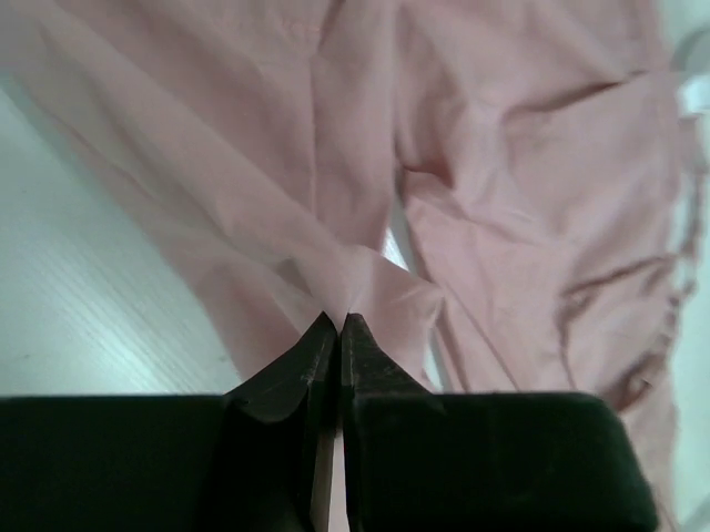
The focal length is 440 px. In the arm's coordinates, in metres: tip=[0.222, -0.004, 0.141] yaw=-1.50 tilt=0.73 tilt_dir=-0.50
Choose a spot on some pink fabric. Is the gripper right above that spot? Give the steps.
Pink fabric: pixel (252, 128)
Where the gripper would land: (259, 246)
Offset right in the picture ≈ 0.001 m
Offset up in the picture ≈ 0.066 m
Picture right, in the arm's axes = (cos(yaw), sin(yaw)) = (cos(-1.50), sin(-1.50)) = (0.071, -0.997)
Picture up, in the arm's axes = (-sin(yaw), cos(yaw)) = (0.997, 0.071)
Move = offset right × picture right + offset up × picture up = 0.001 × (0.071, -0.997) + 0.066 × (0.997, 0.071) = (0.066, 0.004) m
Goal = tip + move = (0.222, -0.004) + (0.066, 0.004) = (0.288, 0.000) m
Distance to move = √(0.066² + 0.004²) = 0.066 m
Lined up (within 0.02 m)? 0.066 ≥ 0.02, so no
